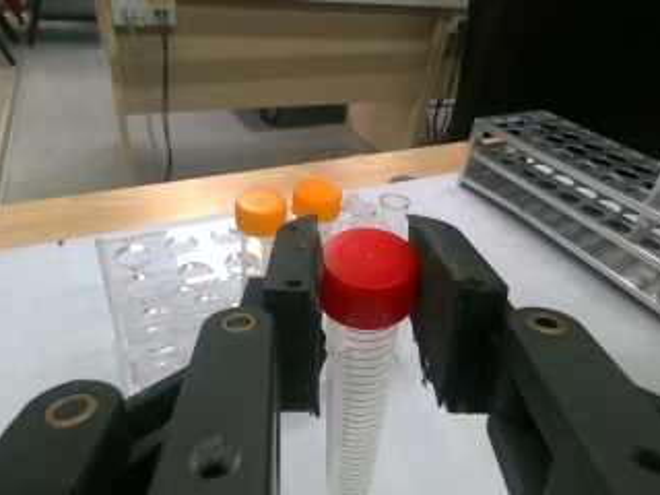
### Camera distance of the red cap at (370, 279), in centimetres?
Approximately 9.4 centimetres.

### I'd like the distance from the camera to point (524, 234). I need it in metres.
Depth: 0.417 metres.

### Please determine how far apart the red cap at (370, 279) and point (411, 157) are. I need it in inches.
About 19.8 inches, straight-line.

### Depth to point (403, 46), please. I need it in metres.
Around 1.658 metres.

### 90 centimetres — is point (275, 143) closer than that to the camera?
no

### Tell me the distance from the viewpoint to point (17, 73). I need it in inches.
100.2 inches from the camera.

